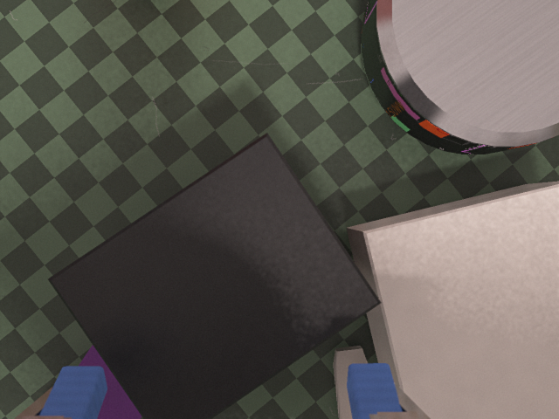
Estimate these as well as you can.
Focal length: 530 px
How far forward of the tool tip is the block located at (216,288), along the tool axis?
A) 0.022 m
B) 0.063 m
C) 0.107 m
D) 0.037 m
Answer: A
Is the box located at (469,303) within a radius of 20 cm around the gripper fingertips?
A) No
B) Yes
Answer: B
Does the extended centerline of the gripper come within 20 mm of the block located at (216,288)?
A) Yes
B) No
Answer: A
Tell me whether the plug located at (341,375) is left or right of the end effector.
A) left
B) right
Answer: B
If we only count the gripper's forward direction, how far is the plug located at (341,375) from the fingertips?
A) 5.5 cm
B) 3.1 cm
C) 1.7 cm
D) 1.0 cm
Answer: A
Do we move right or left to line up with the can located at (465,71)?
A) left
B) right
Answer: B
